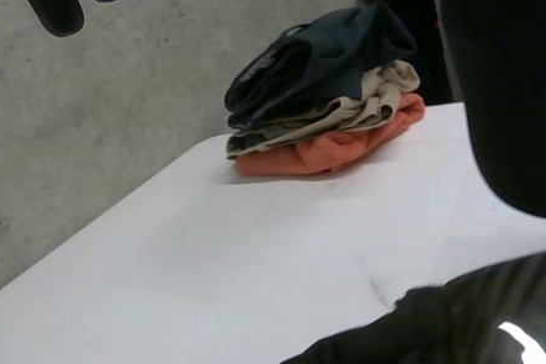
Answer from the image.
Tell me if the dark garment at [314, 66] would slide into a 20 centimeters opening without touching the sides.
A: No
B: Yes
B
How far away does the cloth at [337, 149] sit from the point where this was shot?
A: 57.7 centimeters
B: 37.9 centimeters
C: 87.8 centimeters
A
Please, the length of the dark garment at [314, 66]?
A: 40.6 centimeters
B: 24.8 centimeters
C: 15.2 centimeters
B
